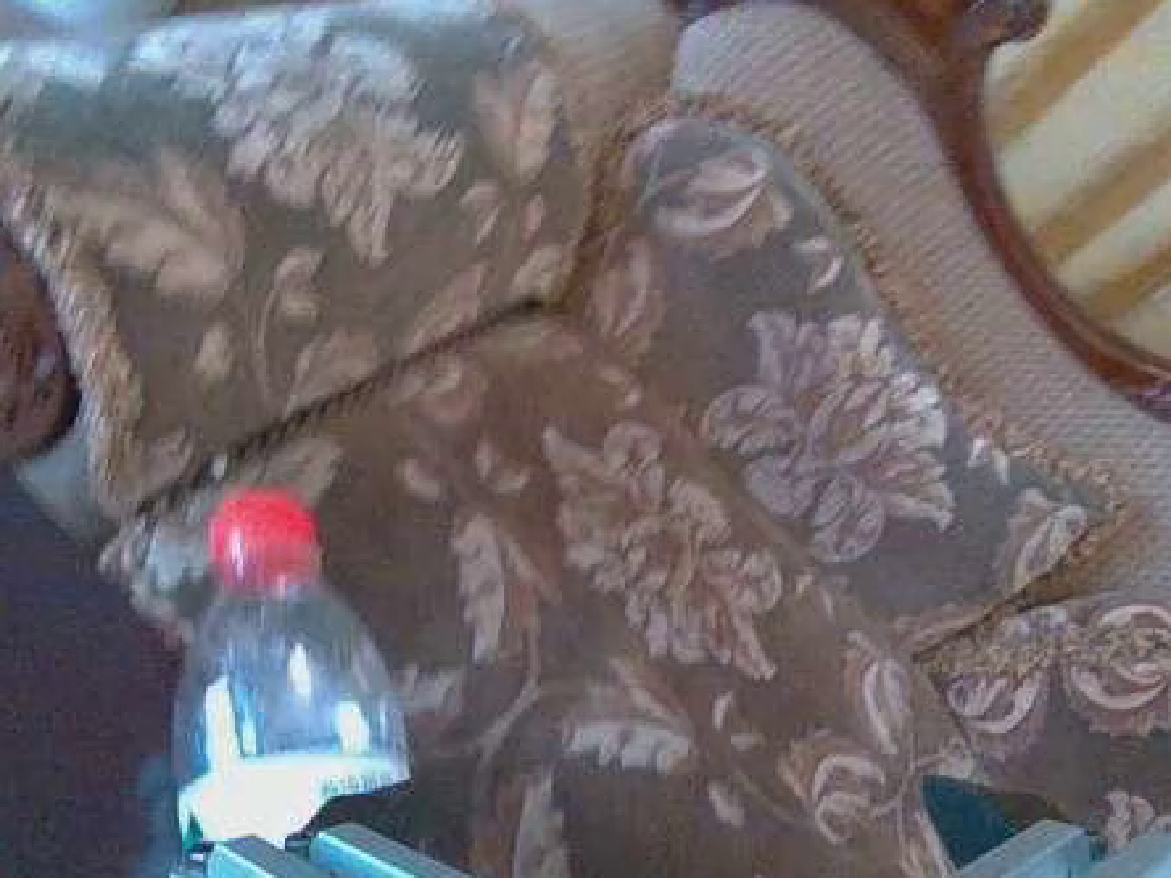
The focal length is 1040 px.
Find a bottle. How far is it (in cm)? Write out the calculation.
Pixel: (288, 715)
Endpoints: (185, 671), (380, 660)
Span in pixels = √((380 - 185)² + (671 - 660)²) = 195 px
Real span ≈ 5.4 cm
Depth = focal length × real span / span in pixels = 1040 × 5.4 / 195 = 28.8 cm
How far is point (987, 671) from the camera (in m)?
1.199
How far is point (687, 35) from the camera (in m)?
1.247
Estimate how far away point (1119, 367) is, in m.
1.268
